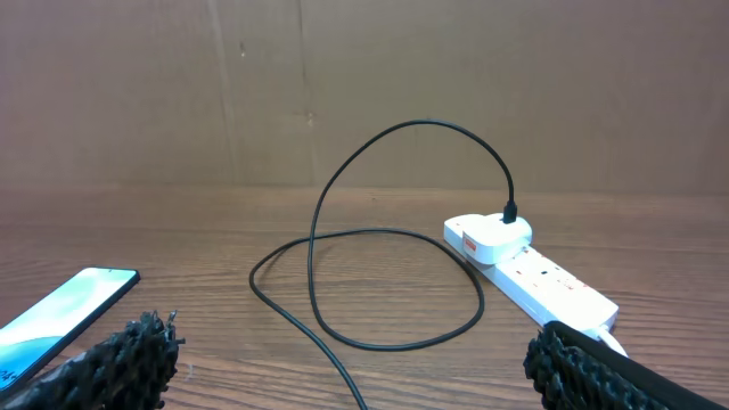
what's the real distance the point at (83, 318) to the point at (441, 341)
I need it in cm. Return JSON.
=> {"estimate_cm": 34.3}
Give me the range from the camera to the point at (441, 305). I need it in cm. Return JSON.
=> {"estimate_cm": 36.6}
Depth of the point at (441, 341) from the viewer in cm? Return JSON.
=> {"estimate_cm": 32.5}
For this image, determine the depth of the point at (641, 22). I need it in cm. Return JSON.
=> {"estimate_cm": 48.8}
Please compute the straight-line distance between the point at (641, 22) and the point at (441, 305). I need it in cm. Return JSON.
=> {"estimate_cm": 46.9}
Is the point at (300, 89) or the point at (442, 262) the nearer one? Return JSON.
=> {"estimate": "point at (442, 262)"}
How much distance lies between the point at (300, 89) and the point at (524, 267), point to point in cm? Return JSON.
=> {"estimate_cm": 42.0}
